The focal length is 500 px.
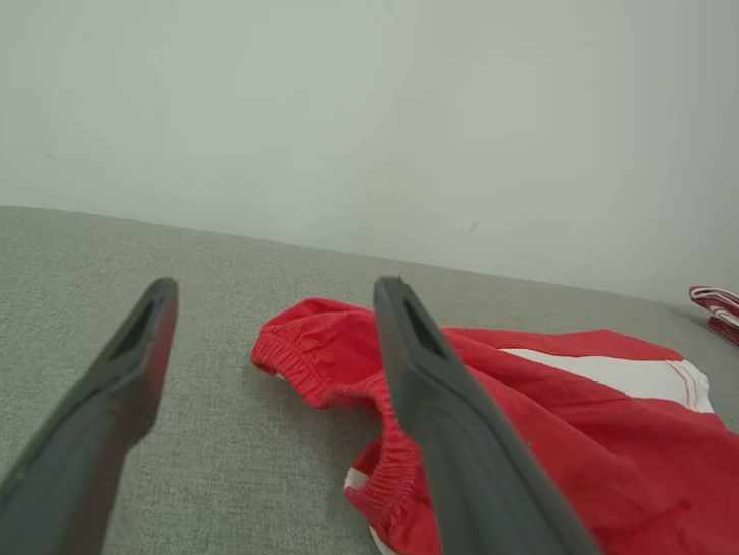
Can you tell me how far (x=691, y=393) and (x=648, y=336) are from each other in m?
0.14

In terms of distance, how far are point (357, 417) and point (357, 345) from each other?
0.04 metres

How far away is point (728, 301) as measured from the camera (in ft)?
1.68

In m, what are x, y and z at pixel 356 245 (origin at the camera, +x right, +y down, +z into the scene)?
(-0.019, -0.042, 0.648)

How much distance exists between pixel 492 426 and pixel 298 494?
0.17m

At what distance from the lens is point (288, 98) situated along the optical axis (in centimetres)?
55.3

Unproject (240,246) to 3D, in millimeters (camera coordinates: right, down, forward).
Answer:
(-114, -28, 429)

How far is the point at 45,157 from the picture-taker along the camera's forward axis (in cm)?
52.2

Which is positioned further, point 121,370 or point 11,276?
point 11,276

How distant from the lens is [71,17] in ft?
1.54

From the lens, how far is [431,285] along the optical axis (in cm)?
45.3

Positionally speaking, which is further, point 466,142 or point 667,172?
point 667,172

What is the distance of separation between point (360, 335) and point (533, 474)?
7.57 inches

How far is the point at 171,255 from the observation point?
380 millimetres

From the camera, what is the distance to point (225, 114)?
54.5 centimetres

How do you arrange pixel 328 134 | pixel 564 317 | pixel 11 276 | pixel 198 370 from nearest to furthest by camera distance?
pixel 198 370 → pixel 11 276 → pixel 564 317 → pixel 328 134

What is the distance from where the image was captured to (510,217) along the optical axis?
67.2 centimetres

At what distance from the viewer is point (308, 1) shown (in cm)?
51.5

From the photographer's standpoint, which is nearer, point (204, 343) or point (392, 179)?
point (204, 343)

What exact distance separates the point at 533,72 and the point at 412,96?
14.1 cm

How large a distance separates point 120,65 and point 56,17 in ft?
0.28

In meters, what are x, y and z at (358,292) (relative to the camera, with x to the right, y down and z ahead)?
(-0.010, 0.011, 0.391)

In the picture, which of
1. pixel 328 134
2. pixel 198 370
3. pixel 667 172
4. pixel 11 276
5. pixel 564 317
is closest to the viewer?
pixel 198 370
